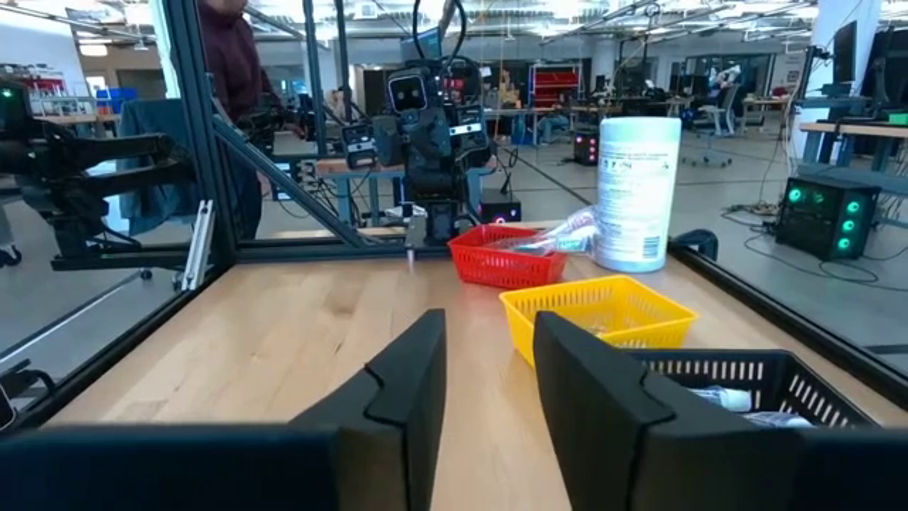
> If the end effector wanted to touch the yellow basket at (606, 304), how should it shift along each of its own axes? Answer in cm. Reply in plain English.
The hand-frame displacement from the fingertips to the yellow basket at (606, 304) is 16.1 cm right, 17.7 cm down and 36.5 cm forward.
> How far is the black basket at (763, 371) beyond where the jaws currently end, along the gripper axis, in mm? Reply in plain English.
Only counting the approach direction, the black basket at (763, 371) is forward of the fingertip plane by 209 mm.
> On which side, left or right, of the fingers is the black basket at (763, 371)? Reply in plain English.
Horizontally, the black basket at (763, 371) is offset from the gripper to the right.
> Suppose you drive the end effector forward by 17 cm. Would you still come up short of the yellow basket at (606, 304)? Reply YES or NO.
YES
